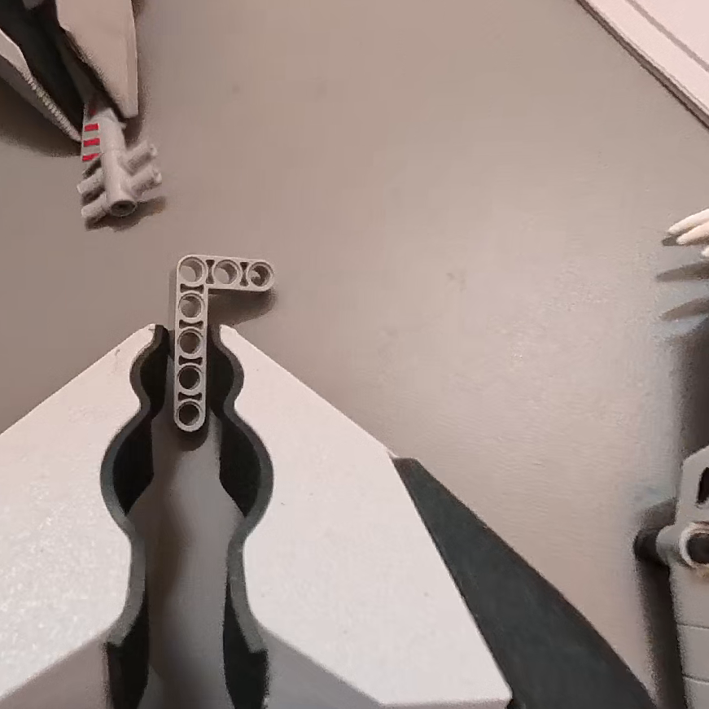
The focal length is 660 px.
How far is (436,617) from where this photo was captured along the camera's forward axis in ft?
0.245

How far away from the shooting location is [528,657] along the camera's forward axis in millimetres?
73

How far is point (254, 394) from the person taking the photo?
10.7 centimetres

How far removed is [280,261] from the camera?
161 millimetres

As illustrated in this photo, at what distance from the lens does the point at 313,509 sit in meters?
0.086

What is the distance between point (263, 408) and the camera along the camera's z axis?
104 mm

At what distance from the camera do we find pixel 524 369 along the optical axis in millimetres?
148
